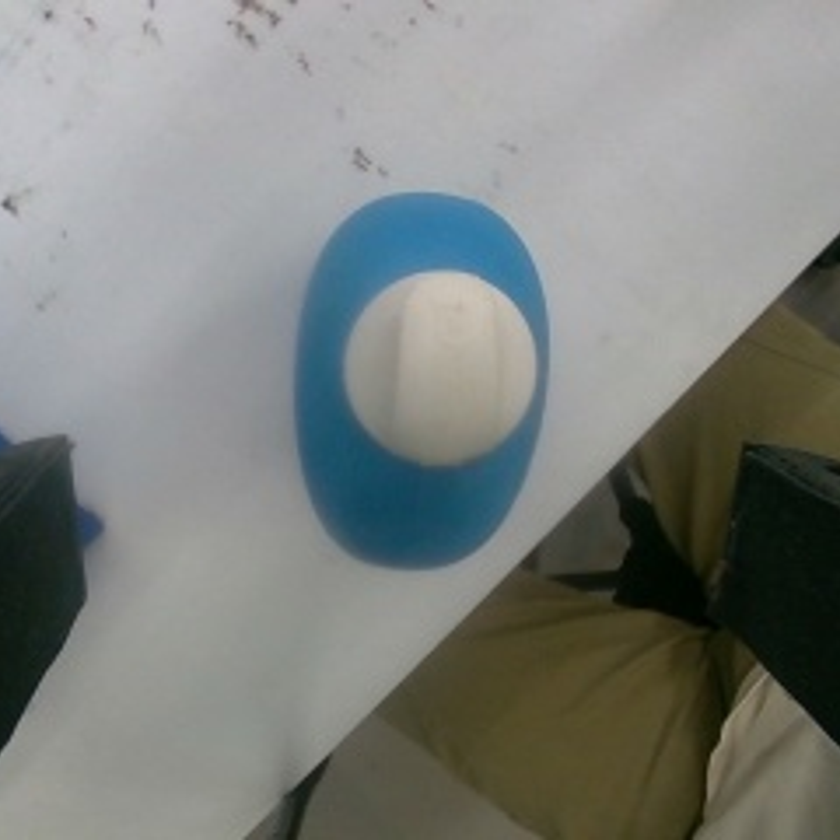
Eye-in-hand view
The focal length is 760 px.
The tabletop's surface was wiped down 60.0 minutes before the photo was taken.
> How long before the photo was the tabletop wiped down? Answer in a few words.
60.0 minutes before
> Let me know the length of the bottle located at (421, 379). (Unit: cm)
7.9 cm
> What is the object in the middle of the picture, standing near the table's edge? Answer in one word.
Bottle
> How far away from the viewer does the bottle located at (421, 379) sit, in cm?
12.3 cm
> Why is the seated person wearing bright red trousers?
The trousers are khaki, not red.
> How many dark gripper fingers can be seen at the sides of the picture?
There are two dark gripper fingers, one on each side.
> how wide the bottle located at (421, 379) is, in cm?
4.6 cm
